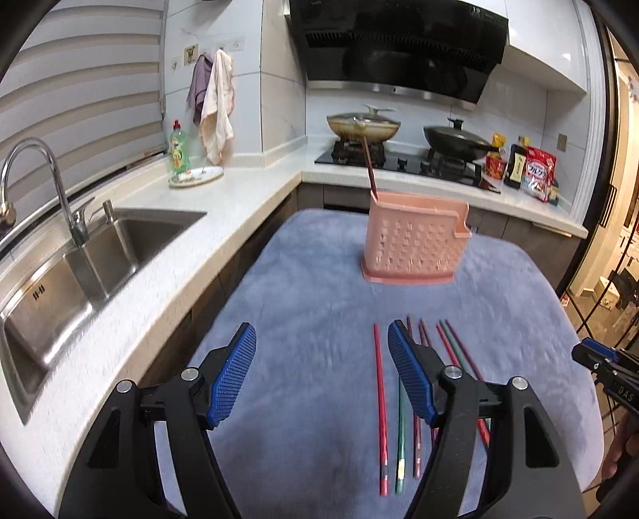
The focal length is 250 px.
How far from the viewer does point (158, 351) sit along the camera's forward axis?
257 mm

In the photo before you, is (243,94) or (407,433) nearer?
(407,433)

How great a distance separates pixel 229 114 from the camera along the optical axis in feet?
2.346

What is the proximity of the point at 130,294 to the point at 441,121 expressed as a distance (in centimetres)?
144.2

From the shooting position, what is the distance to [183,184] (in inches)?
26.19

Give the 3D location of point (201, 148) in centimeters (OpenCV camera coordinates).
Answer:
(-46.7, -43.1, 81.1)

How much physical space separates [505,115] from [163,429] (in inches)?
68.05

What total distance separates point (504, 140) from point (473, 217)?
2.342ft

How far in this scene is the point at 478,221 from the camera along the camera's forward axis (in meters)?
0.763

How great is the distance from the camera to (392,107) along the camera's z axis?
1078mm

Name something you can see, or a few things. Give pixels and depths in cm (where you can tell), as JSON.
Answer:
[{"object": "pink perforated utensil holder", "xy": [415, 246], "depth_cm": 37.8}, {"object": "tap", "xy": [61, 189]}, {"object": "blue-grey cloth", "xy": [303, 279], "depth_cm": 42.1}, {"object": "steel sink", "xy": [80, 272]}, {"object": "stove", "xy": [403, 158]}]

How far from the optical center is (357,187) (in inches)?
31.39

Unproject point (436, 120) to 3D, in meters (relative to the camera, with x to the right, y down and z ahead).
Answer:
(0.621, -0.741, 1.054)

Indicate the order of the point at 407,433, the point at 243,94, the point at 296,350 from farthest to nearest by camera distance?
the point at 243,94 → the point at 296,350 → the point at 407,433

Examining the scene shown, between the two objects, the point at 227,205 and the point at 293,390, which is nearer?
the point at 293,390

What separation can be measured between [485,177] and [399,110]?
0.559 m

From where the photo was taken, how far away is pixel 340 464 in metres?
0.185

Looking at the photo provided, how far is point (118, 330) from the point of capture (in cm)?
22.9
